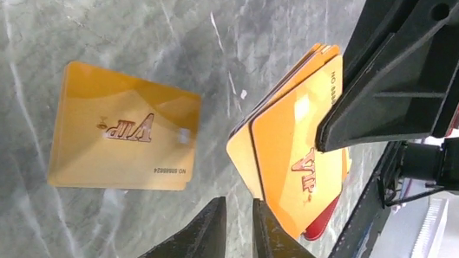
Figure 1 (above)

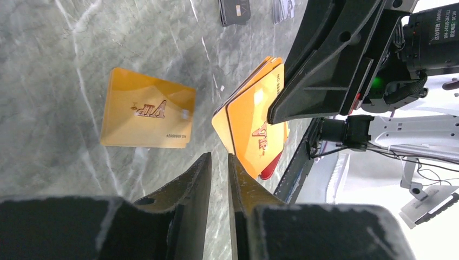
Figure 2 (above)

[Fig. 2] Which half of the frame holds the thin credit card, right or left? left
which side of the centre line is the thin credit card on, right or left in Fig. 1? left
